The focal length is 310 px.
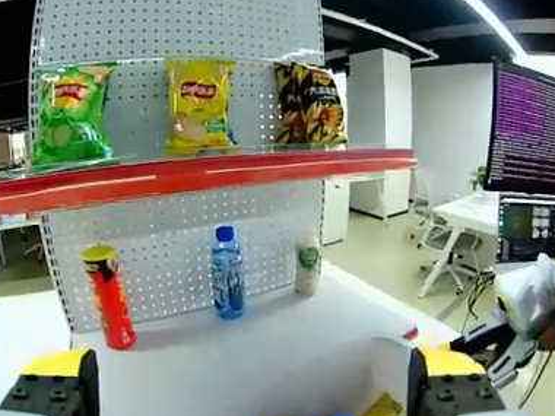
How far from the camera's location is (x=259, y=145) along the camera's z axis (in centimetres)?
71.3

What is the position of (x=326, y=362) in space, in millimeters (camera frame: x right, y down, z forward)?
(82, 245, 443)

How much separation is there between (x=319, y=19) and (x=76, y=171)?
0.733 meters

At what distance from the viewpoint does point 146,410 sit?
37.8cm

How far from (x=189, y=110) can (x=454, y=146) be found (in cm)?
512.1

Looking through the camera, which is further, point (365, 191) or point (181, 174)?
point (365, 191)

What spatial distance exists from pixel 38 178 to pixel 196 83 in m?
0.332

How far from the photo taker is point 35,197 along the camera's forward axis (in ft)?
0.832

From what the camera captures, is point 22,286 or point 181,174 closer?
point 181,174

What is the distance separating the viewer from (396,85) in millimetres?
4163

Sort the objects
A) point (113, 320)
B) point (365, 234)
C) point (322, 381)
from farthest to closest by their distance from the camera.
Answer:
point (365, 234) > point (113, 320) > point (322, 381)

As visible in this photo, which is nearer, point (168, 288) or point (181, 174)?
point (181, 174)

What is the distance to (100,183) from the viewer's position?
0.292 m

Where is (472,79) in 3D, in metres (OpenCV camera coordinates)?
(3.236, -2.063, 3.979)

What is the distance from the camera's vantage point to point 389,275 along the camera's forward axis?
109.86 inches

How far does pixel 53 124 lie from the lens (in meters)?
0.300

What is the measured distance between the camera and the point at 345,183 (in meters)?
3.608

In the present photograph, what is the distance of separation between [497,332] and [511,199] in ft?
2.344

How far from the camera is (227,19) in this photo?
1.987 ft

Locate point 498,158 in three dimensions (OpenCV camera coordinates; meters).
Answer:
(0.601, -0.130, 0.666)

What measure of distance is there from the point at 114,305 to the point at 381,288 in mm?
2459

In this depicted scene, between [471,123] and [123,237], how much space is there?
5190 millimetres

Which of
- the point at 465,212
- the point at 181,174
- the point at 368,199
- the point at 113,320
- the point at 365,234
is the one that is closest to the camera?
the point at 181,174
